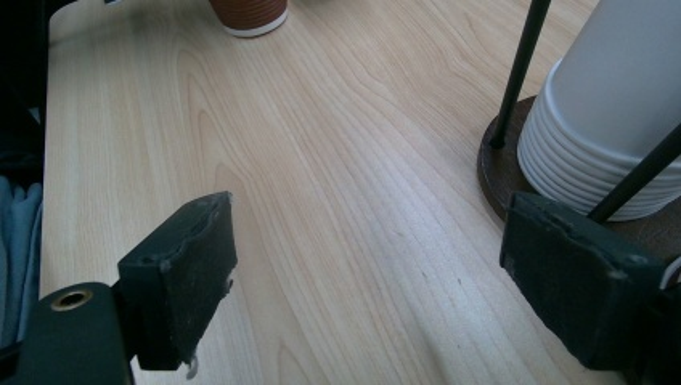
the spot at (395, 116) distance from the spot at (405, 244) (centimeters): 9
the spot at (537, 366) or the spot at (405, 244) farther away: spot at (405, 244)
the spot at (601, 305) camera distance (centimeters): 6
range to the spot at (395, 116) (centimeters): 24
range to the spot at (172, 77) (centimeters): 30
